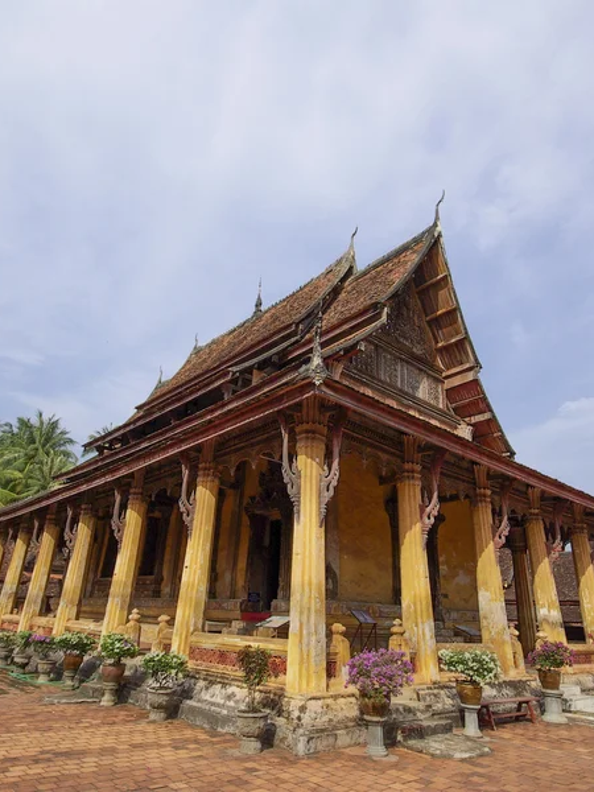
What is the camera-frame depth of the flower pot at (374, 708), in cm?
632.8
